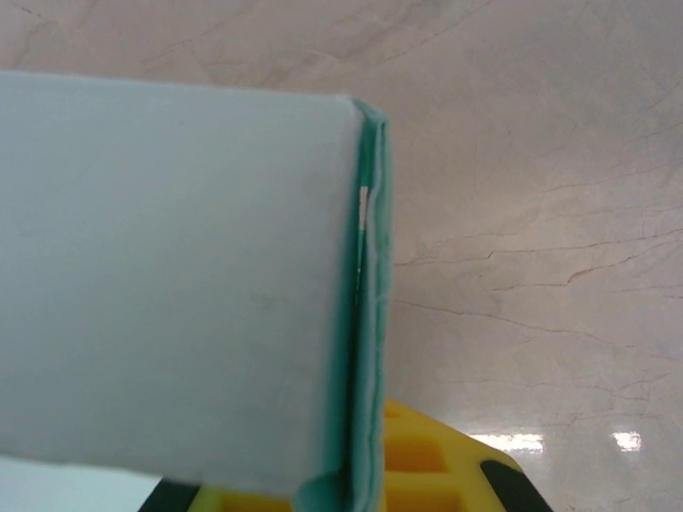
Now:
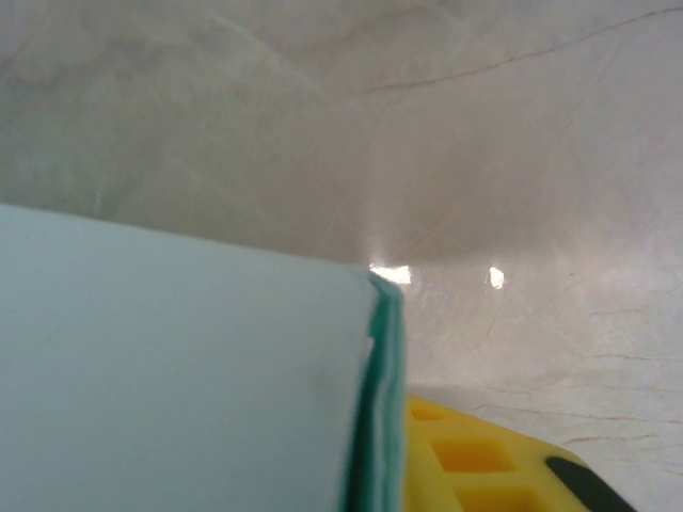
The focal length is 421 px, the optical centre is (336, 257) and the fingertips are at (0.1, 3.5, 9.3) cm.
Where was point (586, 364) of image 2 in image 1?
[549, 197]
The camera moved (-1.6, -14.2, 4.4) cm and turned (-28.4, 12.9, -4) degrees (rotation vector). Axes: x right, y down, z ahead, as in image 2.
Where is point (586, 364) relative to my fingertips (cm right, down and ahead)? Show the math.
In image 1: (549, 197)
Lens distortion: small
With the camera's turn undone = (549, 197) rotated by (28.4, -12.9, 4) degrees = (481, -21)
Parallax in y = -21 - 364 = -385 px
Pixels from centre = -21 - 257 = -278 px
Depth = (focal length * move down - pixels from centre * move ahead) / parallax = (421 * (-14.2) - (-278) * 4.4) / (-385) = (-5978.2 - (-1223.2)) / (-385) = -4755 / (-385) = 12.4 cm
Right of the camera = (x - centre x) * depth / focal length = (586 - 336) * 12.4 / 421 = 7.4 cm
Down from the camera = (y - centre y) * depth / focal length = (364 - 257) * 12.4 / 421 = 3.2 cm
From the fingertips = (right, down, depth) - fingertips = (7.4, 3.2, 12.4) - (0.1, 3.5, 9.3) = (7.3, -0.3, 3.1) cm
Between the fingers? no
